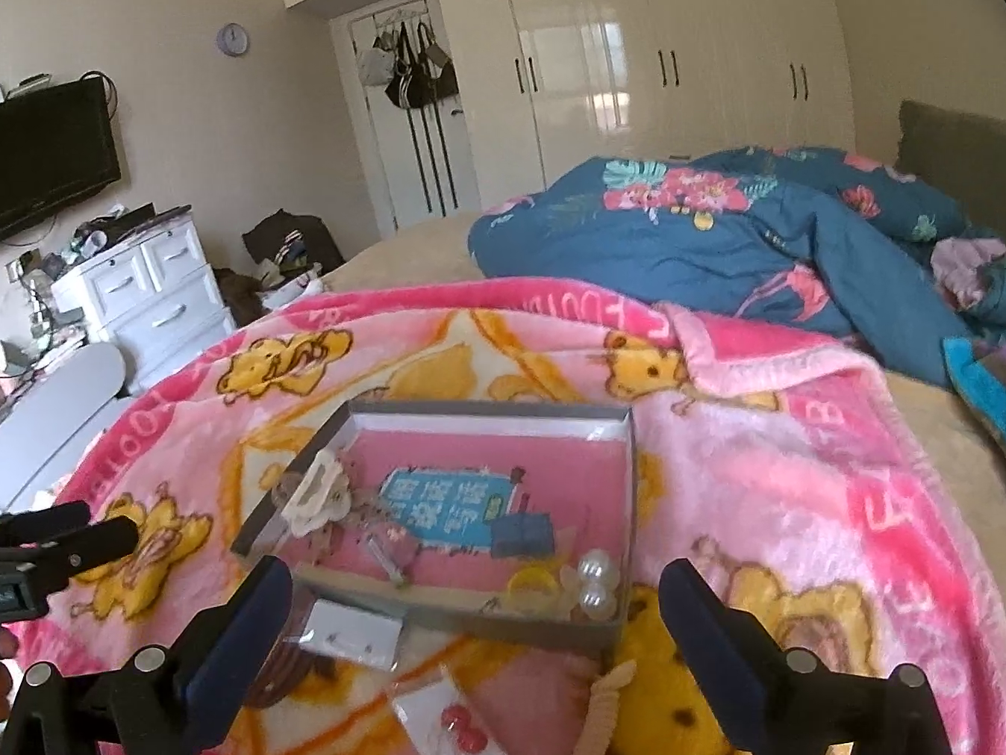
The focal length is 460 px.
- How much jaw opening does the small blue box seen at 522,533 require (cm)? Return JSON.
- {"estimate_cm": 4.3}
- The small blue box seen at 522,533 or the cream ridged clip seen at 599,723, which one's closer? Return JSON.
- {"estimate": "cream ridged clip"}
